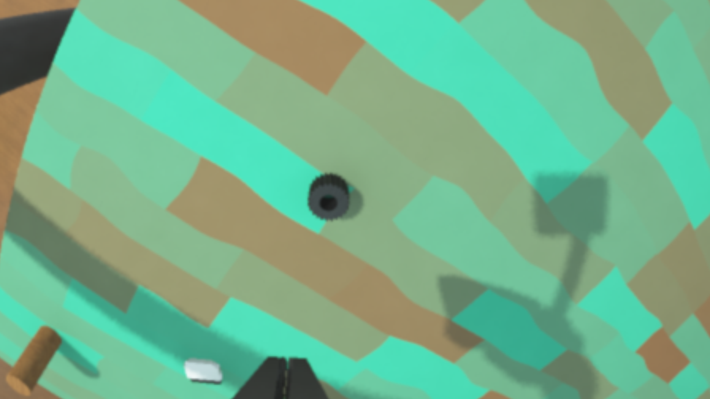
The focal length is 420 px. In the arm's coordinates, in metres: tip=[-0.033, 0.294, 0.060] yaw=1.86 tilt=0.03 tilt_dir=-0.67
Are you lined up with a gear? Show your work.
Gear: at (328, 205)
Going straight down, the gripper lands at: (312, 168)
Gap right in the image ≈ 0.010 m
Gap up in the image ≈ -0.021 m
Image right, in the arm's axes = (cos(yaw), sin(yaw)) = (cos(1.86), sin(1.86)) = (-0.285, 0.958)
Image up, in the arm's axes = (-sin(yaw), cos(yaw)) = (-0.958, -0.285)
Move = gap right * image right + gap up * image up = 0.010 * (-0.285, 0.958) + (-0.021) * (-0.958, -0.285) = (0.017, 0.016) m
Goal = tip + move = (-0.033, 0.294) + (0.017, 0.016) = (-0.016, 0.310) m
Length of the move = sqrt(0.017^2 + 0.016^2) = 0.023 m
Lined up (within 0.02 m)? 0.023 >= 0.02, so no
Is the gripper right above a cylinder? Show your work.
Cylinder: at (34, 360)
Going straight down, the gripper lands at: (312, 168)
Gap right in the image ≈ -0.264 m
Gap up in the image ≈ -0.179 m
Image right, in the arm's axes = (cos(yaw), sin(yaw)) = (cos(1.86), sin(1.86)) = (-0.285, 0.958)
Image up, in the arm's axes = (-sin(yaw), cos(yaw)) = (-0.958, -0.285)
Move = gap right * image right + gap up * image up = -0.264 * (-0.285, 0.958) + (-0.179) * (-0.958, -0.285) = (0.247, -0.202) m
Goal = tip + move = (-0.033, 0.294) + (0.247, -0.202) = (0.214, 0.092) m
Length of the move = sqrt(0.247^2 + (-0.202)^2) = 0.319 m
Lined up (within 0.02 m)? 0.319 >= 0.02, so no
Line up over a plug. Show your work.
Plug: at (203, 371)
Going straight down, the gripper lands at: (312, 168)
Gap right in the image ≈ -0.099 m
Gap up in the image ≈ -0.198 m
Image right, in the arm's axes = (cos(yaw), sin(yaw)) = (cos(1.86), sin(1.86)) = (-0.285, 0.958)
Image up, in the arm's axes = (-sin(yaw), cos(yaw)) = (-0.958, -0.285)
Move = gap right * image right + gap up * image up = -0.099 * (-0.285, 0.958) + (-0.198) * (-0.958, -0.285) = (0.218, -0.038) m
Goal = tip + move = (-0.033, 0.294) + (0.218, -0.038) = (0.185, 0.256) m
Length of the move = sqrt(0.218^2 + (-0.038)^2) = 0.221 m
Lined up before the move (within 0.02 m)? 0.221 >= 0.02, so no
